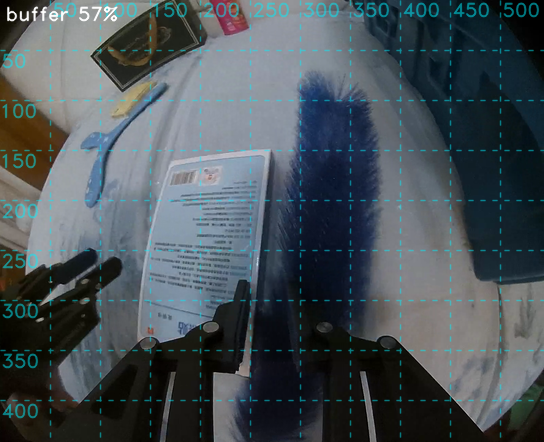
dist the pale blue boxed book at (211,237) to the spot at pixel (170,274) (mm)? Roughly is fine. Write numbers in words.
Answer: forty-four millimetres
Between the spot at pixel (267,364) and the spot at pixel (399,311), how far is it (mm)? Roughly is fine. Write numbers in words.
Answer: ninety-eight millimetres
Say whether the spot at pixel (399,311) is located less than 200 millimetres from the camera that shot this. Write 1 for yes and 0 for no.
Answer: 1
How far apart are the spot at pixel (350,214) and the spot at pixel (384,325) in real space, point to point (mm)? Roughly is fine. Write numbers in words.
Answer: eighty-three millimetres
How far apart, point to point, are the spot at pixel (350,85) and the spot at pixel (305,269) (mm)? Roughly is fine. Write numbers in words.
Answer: two hundred fifteen millimetres
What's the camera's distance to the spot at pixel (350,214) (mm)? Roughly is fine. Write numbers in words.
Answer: one hundred forty-four millimetres
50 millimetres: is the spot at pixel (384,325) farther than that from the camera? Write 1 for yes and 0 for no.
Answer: 1
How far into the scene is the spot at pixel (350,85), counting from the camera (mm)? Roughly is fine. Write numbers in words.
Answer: one hundred ninety millimetres
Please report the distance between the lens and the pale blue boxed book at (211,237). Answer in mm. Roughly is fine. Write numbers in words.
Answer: one hundred forty-four millimetres
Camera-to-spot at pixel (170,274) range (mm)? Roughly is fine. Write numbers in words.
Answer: one hundred forty-four millimetres
